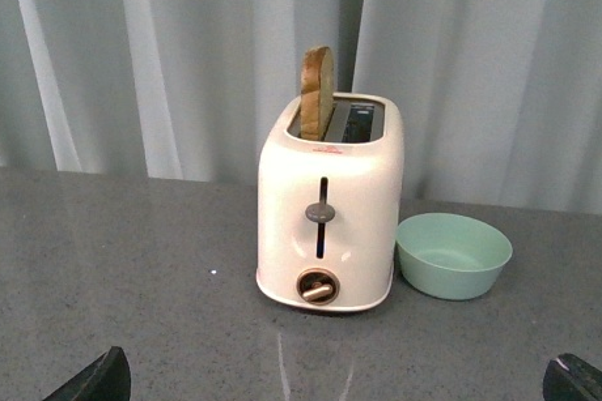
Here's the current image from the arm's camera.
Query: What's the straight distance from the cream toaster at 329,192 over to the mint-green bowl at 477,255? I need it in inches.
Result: 9.5 inches
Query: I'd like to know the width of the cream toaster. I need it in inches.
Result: 4.9 inches
